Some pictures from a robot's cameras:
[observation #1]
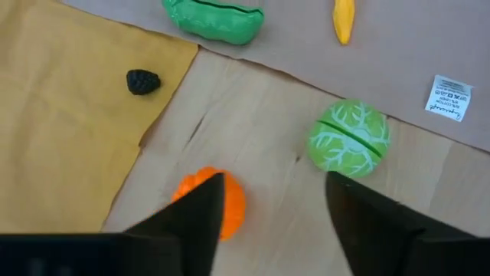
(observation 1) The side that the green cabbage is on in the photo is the right.
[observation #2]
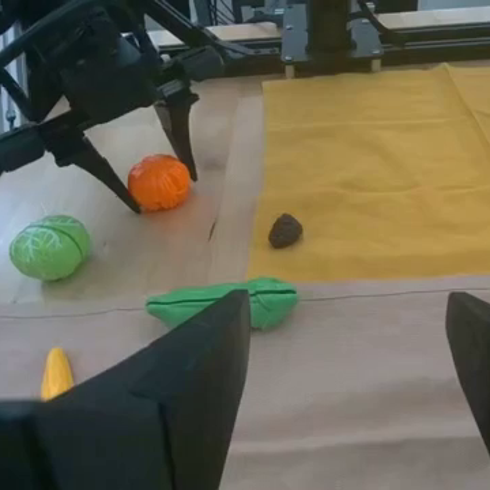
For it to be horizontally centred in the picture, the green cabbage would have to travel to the right.
